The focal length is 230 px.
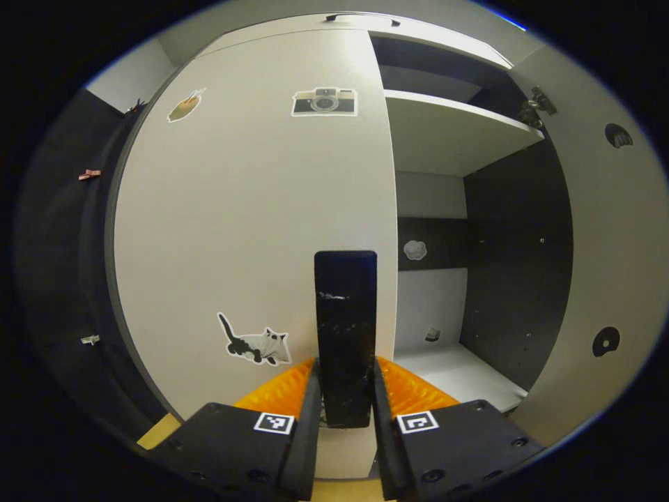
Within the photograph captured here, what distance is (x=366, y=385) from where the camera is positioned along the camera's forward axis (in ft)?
0.354

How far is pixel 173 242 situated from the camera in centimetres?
14.1

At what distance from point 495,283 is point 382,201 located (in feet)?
1.148

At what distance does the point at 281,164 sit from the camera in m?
0.139

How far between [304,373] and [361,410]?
0.048m

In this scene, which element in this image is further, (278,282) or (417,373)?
(417,373)

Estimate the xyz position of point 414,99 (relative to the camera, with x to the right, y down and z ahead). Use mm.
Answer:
(84, -187, 177)

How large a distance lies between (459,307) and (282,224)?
47.3 centimetres

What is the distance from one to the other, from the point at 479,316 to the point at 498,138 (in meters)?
0.387

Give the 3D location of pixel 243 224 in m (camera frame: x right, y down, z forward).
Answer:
(-0.061, -0.020, 0.140)

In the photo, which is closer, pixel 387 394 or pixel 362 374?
pixel 387 394

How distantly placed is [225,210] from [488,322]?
1.564ft

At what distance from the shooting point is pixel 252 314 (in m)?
0.141

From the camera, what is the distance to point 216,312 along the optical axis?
0.465ft

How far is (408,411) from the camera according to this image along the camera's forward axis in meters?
0.068

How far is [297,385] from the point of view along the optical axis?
99mm

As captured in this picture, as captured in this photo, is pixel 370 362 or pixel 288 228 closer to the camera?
pixel 370 362

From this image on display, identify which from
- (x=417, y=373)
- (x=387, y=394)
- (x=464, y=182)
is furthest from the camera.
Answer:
(x=464, y=182)

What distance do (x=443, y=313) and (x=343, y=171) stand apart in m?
0.445

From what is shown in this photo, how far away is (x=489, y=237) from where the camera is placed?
353mm

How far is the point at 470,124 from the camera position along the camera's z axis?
0.664 ft

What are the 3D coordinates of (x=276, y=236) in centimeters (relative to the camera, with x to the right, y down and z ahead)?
(-3.8, -1.1, 14.0)

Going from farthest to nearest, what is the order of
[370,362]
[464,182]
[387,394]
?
[464,182] → [370,362] → [387,394]
